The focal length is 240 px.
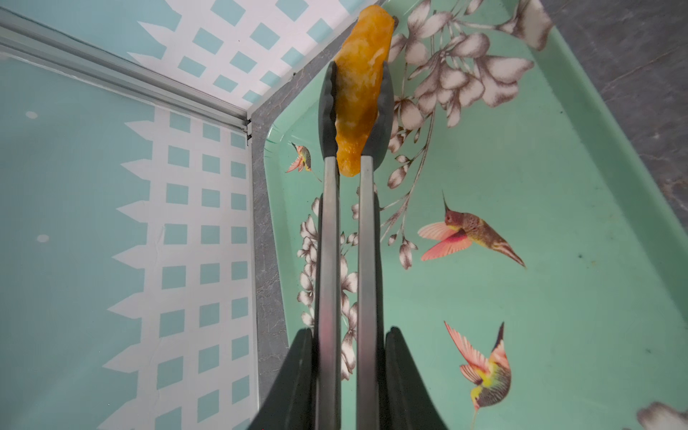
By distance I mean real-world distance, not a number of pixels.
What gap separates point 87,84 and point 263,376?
1.460 ft

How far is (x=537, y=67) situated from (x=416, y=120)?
0.085 m

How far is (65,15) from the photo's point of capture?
0.283m

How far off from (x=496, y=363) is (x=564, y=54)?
7.29 inches

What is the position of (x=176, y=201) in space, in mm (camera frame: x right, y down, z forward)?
(-274, -10, 382)

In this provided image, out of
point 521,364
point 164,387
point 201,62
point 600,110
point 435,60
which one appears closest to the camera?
point 600,110

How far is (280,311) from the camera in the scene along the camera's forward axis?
12.73 inches

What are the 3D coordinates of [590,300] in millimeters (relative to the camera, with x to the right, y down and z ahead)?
(137, 49, 136)

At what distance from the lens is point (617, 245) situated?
131mm

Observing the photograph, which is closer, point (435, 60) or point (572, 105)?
point (572, 105)

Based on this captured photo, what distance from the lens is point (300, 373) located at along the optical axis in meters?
0.072

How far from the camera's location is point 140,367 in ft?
1.030

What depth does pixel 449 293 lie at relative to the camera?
183 mm

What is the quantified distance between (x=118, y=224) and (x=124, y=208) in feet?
0.072

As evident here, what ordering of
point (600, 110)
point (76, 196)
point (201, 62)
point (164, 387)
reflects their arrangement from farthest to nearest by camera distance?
point (201, 62) > point (164, 387) > point (76, 196) > point (600, 110)

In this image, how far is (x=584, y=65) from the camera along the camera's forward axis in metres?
0.149

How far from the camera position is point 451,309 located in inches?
7.13

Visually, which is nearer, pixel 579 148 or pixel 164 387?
pixel 579 148

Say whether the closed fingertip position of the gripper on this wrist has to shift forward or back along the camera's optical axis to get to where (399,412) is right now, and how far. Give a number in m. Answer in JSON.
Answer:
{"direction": "back", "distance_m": 0.030}

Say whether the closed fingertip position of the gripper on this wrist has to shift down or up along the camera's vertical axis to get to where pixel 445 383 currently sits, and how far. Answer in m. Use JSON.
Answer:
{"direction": "down", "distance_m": 0.072}

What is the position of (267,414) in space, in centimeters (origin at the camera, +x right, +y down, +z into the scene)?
(-2.0, 4.8, 6.0)

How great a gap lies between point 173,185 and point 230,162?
0.354 feet

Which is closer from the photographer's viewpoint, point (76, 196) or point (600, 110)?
point (600, 110)

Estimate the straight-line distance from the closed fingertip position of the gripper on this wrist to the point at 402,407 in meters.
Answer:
0.035

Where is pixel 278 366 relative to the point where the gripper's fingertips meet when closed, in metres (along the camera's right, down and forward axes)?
(-0.092, 0.143, 0.221)

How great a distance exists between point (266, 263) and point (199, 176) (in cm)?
19.8

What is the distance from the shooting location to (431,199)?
0.197 m
